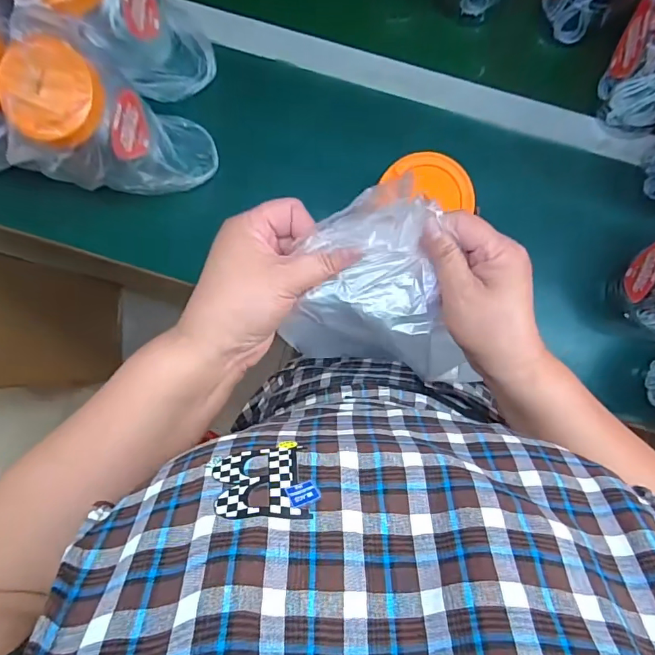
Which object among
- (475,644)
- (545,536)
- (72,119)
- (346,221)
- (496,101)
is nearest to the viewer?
(475,644)

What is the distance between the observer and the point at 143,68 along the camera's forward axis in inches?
24.68

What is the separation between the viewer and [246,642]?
0.137 m

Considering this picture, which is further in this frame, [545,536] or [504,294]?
[504,294]

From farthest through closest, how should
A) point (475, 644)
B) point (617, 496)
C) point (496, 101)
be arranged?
1. point (496, 101)
2. point (617, 496)
3. point (475, 644)

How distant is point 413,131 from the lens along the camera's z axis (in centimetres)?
61.6

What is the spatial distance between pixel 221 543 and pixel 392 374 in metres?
0.275

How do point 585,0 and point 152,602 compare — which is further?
point 585,0

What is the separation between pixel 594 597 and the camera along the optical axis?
0.156 meters

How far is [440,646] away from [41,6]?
617 millimetres

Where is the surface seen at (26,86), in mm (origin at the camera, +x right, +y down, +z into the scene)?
(-295, -234, 508)

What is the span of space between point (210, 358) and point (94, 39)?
451mm

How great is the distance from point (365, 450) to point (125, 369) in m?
0.167

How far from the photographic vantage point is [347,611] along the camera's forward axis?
0.513ft

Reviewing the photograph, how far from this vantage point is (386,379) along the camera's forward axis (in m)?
0.401

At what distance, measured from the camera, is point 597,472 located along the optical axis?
0.719ft

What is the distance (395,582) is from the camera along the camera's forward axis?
16.8cm

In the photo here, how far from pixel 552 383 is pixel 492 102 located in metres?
0.460

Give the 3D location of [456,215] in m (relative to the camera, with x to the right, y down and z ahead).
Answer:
(0.091, -0.075, 0.315)

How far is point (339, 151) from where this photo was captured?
0.668 m

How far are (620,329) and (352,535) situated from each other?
56.9cm

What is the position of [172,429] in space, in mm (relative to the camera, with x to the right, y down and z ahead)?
(-99, 68, 296)

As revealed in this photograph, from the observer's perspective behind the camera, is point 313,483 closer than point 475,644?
No
